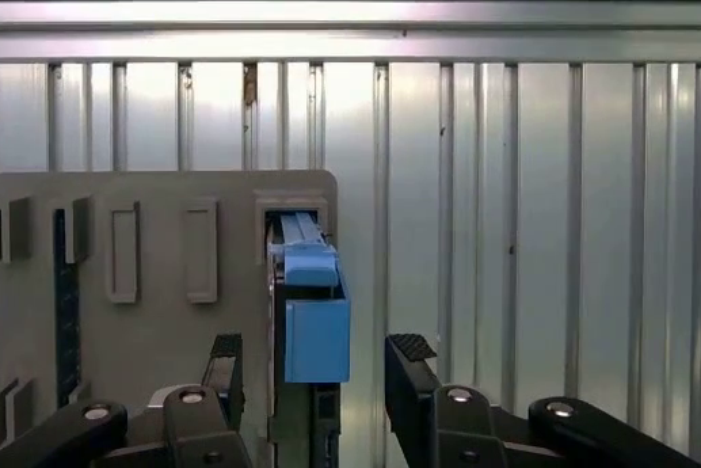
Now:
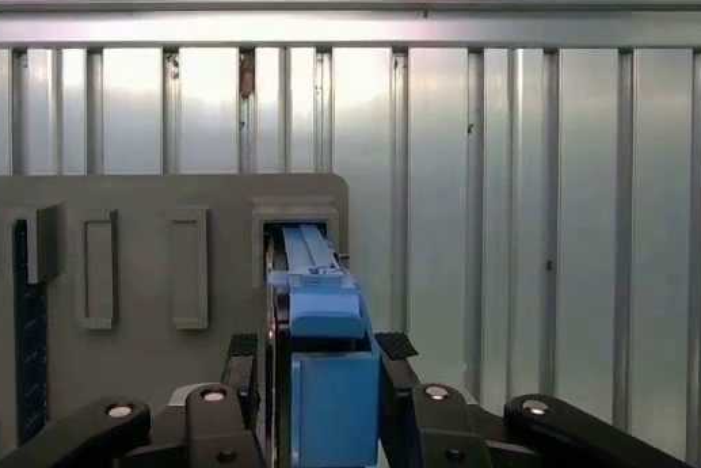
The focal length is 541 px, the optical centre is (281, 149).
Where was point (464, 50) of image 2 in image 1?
[437, 65]
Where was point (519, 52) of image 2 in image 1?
[484, 66]
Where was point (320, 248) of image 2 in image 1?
[311, 230]
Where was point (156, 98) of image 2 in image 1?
[172, 105]
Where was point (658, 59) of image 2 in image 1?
[603, 71]
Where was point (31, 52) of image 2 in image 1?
[65, 66]
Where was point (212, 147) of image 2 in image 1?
[220, 147]
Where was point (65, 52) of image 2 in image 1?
[94, 65]
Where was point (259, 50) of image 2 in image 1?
[261, 64]
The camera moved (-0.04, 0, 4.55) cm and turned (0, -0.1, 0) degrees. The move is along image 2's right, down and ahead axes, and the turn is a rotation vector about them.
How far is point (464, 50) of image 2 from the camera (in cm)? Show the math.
In image 1: (437, 65)
Lens distortion: small
With the camera's turn undone = (437, 65) rotated by (0, 0.1, 0) degrees = (438, 65)
Shift in x = 438 - 464 = -26 px
Pixels from centre = 438 - 281 = 157 px
Depth = (focal length * move right - pixels from centre * move ahead) / shift = (541 * (-0.04) - 157 * 4.55) / (-26) = (-21.64 - 714.35) / (-26) = -735.99 / (-26) = 28.3 cm
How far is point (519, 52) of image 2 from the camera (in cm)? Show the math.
In image 1: (484, 66)
Lens distortion: small
With the camera's turn undone = (484, 66) rotated by (0, 0.1, 0) degrees = (485, 66)
Shift in x = 485 - 519 = -34 px
Pixels from centre = 485 - 281 = 204 px
Depth = (focal length * move right - pixels from centre * move ahead) / shift = (541 * (-0.04) - 204 * 4.55) / (-34) = (-21.64 - 928.2) / (-34) = -949.84 / (-34) = 27.9 cm
